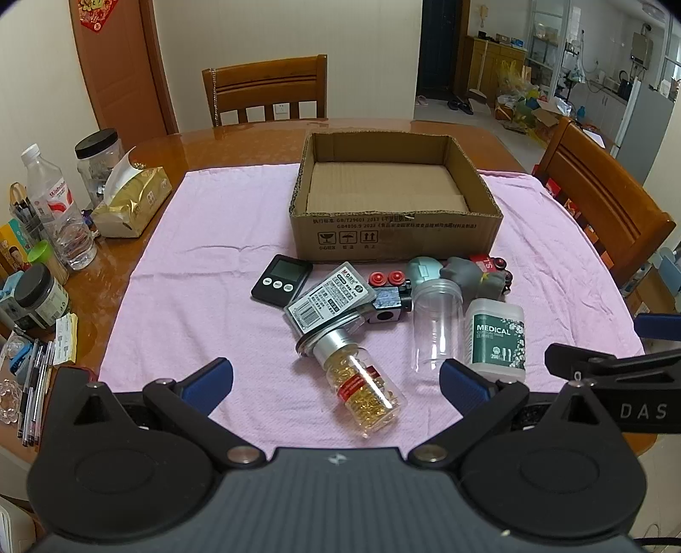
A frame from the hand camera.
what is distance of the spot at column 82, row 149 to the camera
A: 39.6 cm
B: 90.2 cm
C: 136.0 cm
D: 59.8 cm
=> A
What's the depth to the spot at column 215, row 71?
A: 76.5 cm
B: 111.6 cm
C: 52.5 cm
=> A
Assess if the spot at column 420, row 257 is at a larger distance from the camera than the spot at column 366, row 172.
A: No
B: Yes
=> A
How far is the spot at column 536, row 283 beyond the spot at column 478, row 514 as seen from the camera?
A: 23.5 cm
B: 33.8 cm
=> B
